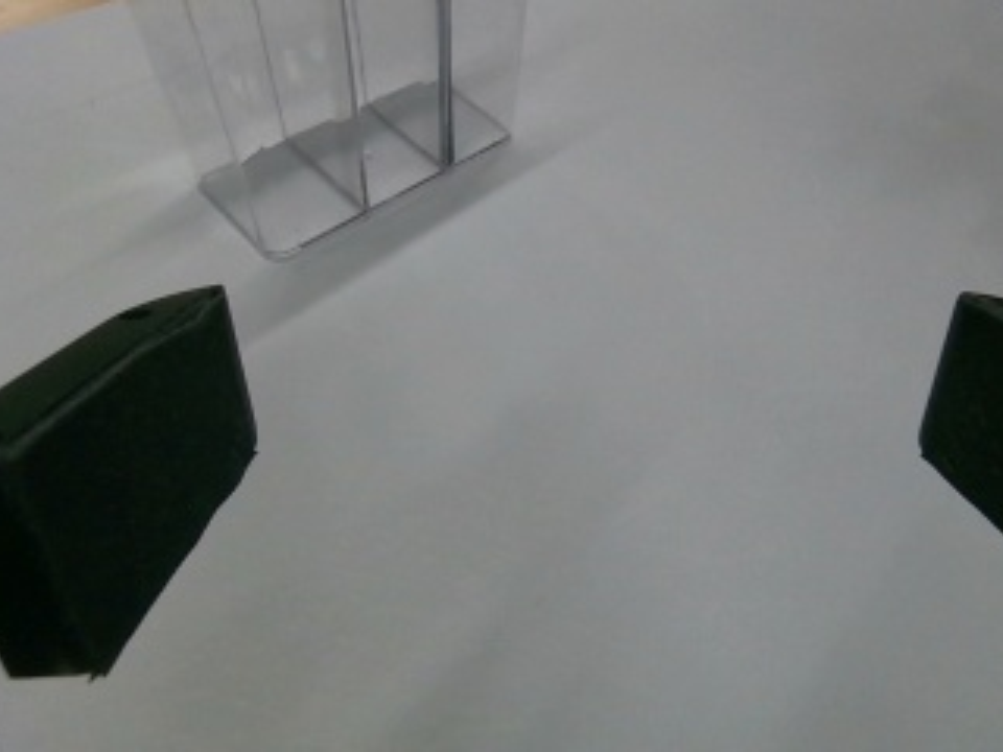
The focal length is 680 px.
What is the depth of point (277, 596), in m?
0.19
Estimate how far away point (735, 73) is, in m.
0.37
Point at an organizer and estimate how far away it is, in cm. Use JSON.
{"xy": [340, 95], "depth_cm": 22.5}
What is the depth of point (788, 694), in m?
0.19
